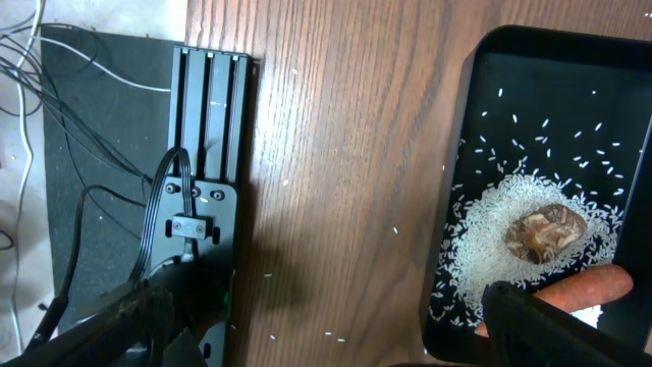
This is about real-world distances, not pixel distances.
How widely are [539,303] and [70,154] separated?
13.95 inches

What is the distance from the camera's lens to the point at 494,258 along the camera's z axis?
0.299 metres

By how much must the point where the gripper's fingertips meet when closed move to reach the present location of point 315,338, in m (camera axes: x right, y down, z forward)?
(-0.012, 0.117, 0.225)

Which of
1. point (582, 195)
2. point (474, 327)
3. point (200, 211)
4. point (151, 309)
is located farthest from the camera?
point (474, 327)

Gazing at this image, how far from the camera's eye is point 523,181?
28.6 cm

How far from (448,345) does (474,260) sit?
0.080 meters

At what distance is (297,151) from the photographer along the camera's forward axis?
0.286 meters

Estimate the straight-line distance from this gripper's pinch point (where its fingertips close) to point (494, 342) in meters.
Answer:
0.048

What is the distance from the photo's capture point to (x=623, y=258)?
0.955 ft

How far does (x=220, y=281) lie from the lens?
27.6 centimetres

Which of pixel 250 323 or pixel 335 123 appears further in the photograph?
pixel 250 323

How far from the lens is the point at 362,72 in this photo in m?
0.273

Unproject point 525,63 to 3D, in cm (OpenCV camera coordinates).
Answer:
(16.0, -9.8, 26.7)

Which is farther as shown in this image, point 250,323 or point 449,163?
point 250,323

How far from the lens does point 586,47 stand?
25.1 cm

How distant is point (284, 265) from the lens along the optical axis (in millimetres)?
306

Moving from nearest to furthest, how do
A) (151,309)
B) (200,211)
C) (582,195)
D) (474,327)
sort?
1. (151,309)
2. (200,211)
3. (582,195)
4. (474,327)

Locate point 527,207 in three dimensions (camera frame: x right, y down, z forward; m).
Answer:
(0.175, 0.021, 0.290)

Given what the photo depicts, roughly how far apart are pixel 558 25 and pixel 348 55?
0.563ft

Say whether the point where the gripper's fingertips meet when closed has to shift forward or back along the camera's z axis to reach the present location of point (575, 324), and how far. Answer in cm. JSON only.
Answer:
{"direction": "back", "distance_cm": 2.5}

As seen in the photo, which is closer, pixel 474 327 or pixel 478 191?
pixel 478 191

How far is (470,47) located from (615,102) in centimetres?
13.2

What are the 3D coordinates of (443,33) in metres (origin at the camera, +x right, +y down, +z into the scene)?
(0.093, -0.122, 0.267)

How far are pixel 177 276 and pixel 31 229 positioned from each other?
167 millimetres

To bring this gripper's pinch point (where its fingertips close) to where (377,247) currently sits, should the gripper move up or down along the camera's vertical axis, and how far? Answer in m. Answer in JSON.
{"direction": "down", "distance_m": 0.024}

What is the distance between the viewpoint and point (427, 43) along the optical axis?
269 mm

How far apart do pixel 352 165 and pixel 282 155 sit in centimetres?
6.1
